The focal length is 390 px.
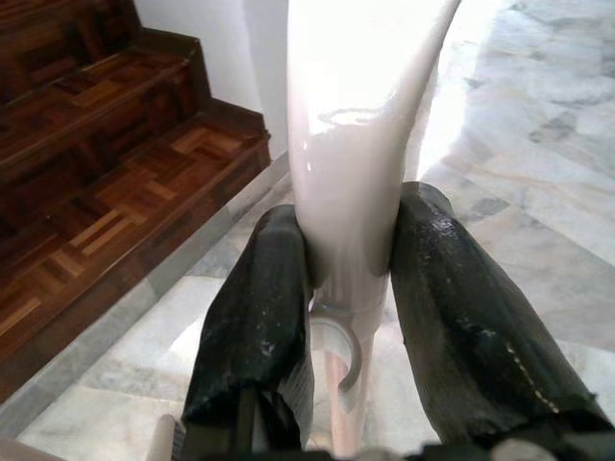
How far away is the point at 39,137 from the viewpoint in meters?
0.803

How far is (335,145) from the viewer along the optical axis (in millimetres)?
66

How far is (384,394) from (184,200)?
0.577 m

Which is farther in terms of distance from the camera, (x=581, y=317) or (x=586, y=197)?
(x=586, y=197)

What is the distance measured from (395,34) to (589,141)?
4.578 ft

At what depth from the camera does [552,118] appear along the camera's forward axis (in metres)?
1.253

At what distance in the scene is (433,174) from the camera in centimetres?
111.8

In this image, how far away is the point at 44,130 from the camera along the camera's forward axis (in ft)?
2.682

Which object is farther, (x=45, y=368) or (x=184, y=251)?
(x=184, y=251)

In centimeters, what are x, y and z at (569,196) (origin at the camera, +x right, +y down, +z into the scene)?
(68.6, -7.8, 101.9)

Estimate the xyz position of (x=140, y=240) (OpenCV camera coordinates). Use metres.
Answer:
(-0.348, 0.030, 0.811)

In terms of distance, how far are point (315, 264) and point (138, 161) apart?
0.988m

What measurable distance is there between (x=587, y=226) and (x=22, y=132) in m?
1.303

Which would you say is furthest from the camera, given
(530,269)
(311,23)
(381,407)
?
(530,269)

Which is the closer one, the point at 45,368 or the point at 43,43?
the point at 45,368

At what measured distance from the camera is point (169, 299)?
903mm

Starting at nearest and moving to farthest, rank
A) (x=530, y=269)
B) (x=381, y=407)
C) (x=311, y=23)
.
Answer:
1. (x=311, y=23)
2. (x=381, y=407)
3. (x=530, y=269)

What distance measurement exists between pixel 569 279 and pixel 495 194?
0.284 metres

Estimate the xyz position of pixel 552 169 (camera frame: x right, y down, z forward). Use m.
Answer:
(0.686, -0.159, 1.093)

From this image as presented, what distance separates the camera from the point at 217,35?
88.2 cm

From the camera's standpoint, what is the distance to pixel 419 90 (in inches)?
2.50

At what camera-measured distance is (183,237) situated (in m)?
0.895

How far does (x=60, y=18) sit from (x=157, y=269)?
0.625 meters
